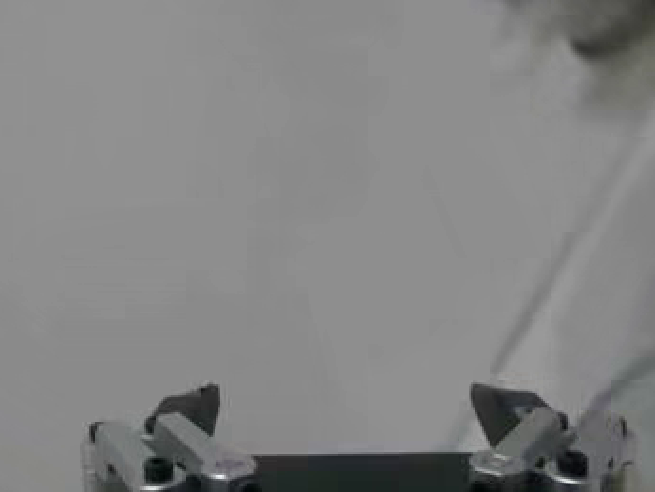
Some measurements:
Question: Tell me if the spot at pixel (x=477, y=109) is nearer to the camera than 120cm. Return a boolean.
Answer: True

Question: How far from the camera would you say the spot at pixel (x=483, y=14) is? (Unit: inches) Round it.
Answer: 24in.

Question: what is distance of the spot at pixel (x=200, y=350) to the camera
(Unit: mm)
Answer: 655mm.

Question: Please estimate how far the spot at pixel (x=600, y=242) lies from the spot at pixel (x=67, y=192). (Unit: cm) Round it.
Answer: 53cm.

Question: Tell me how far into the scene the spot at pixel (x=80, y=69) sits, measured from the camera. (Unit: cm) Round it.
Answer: 62cm.

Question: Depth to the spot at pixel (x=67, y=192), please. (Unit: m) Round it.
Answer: 0.64m.

